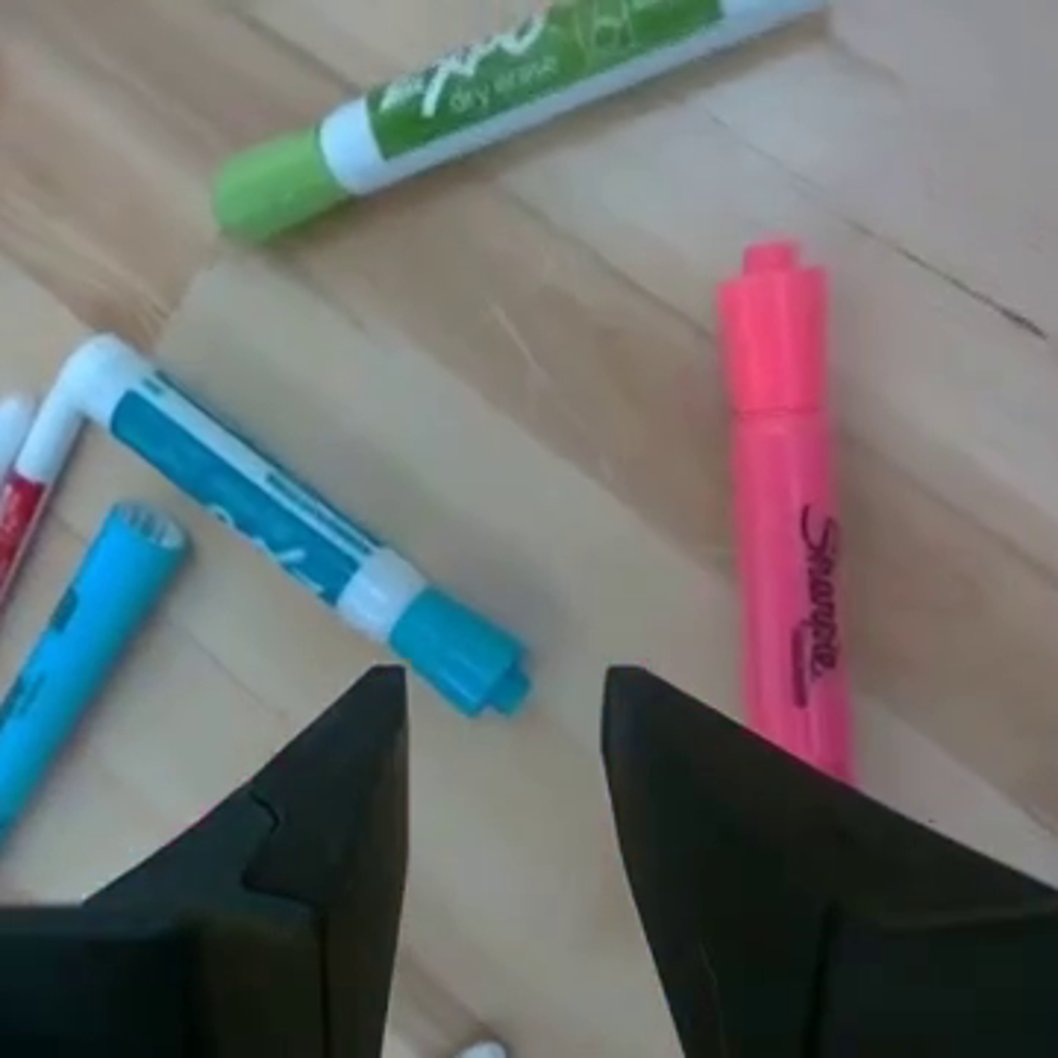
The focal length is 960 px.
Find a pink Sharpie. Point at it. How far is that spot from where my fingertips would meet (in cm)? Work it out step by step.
Where the fingertips would meet: pixel (506, 696), depth ≈ 10.9 cm
Pink Sharpie: pixel (783, 504), depth ≈ 16.5 cm
Ahead = object depth − fingertip depth = 16.5 − 10.9 = 5.6 cm
Right of the fingertips ≈ 5.3 cm
Down from the fingertips ≈ -2.4 cm
Distance = √(ahead² + right² + down²) = √(5.6² + 5.3² + (-2.4)²) = 8.1 cm
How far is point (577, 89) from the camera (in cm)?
16.9
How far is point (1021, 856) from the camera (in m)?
0.17
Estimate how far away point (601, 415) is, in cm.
18.7
